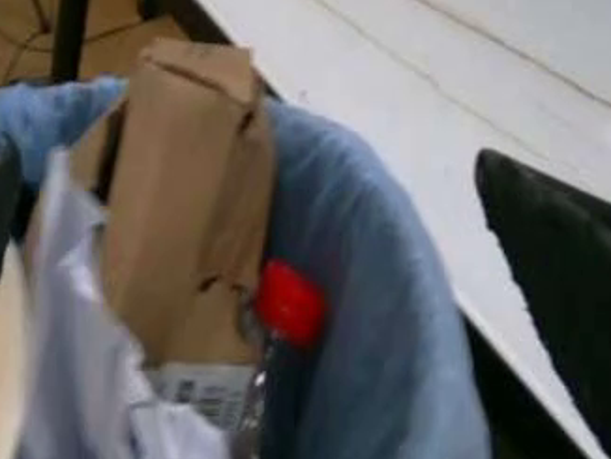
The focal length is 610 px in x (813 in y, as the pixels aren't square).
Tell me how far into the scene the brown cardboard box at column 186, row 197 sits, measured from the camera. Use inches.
8.0in
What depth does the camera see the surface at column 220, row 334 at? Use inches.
9.8in
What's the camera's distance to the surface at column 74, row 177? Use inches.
8.2in
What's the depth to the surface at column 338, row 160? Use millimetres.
260mm
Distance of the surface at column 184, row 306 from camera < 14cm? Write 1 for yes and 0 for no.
0
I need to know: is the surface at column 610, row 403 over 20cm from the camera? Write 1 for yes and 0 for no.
0
